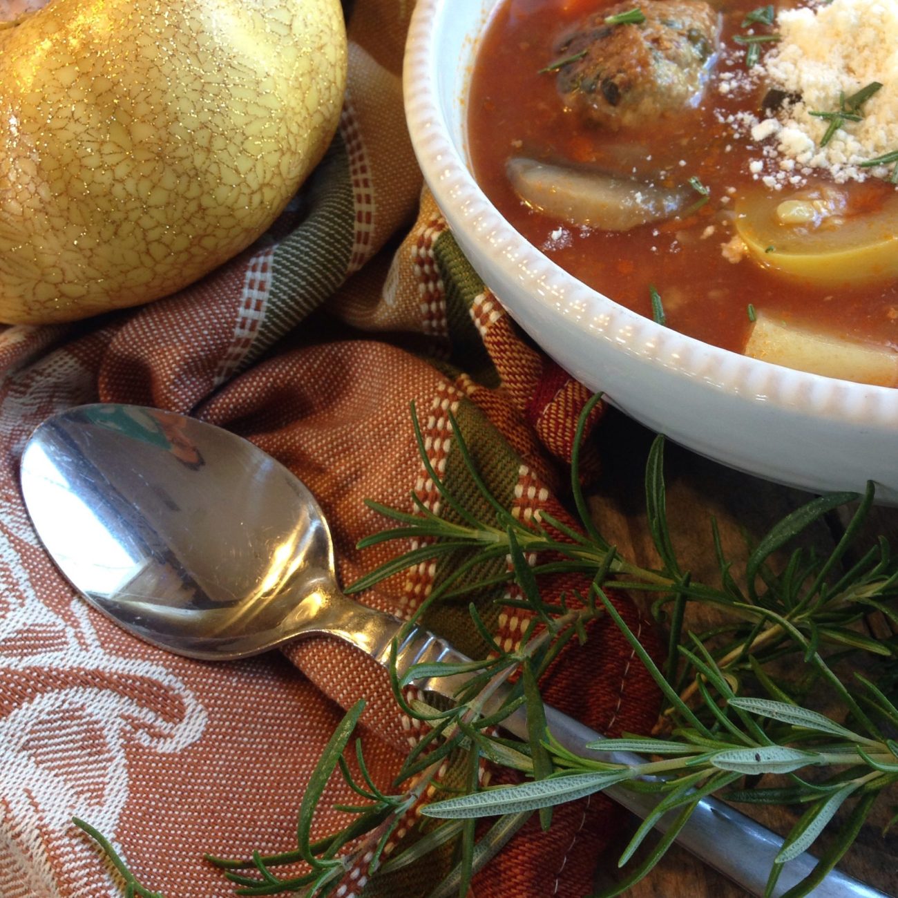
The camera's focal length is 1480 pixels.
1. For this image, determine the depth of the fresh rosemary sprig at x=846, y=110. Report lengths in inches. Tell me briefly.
Looking through the camera, the fresh rosemary sprig at x=846, y=110 is about 12.0 in away.
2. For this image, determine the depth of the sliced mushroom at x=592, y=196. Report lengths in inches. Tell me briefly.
Looking through the camera, the sliced mushroom at x=592, y=196 is about 11.9 in away.
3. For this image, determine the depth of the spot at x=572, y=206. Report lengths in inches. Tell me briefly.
Looking through the camera, the spot at x=572, y=206 is about 11.9 in away.
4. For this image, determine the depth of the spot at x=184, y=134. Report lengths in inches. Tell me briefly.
Looking through the camera, the spot at x=184, y=134 is about 12.0 in away.
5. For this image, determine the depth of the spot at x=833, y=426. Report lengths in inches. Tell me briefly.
Looking through the camera, the spot at x=833, y=426 is about 9.8 in away.
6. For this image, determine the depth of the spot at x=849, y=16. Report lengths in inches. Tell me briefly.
Looking through the camera, the spot at x=849, y=16 is about 12.1 in away.
